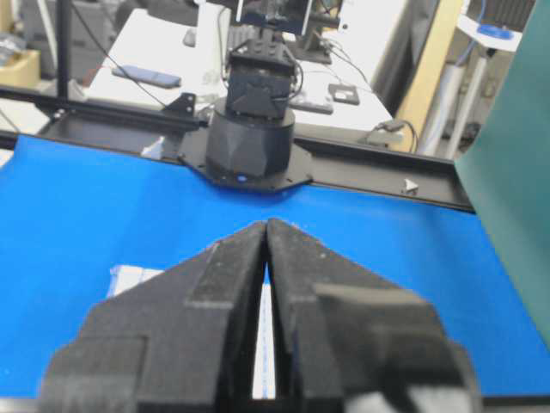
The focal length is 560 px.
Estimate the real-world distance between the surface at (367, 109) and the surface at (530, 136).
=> Looks like 61.8 centimeters.
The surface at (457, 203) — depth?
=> 89.3 centimeters.
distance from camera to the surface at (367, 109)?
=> It's roughly 128.7 centimeters from the lens.
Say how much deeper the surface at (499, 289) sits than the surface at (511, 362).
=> Looks like 11.8 centimeters.
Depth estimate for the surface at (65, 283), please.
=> The surface at (65, 283) sits about 56.8 centimeters away.
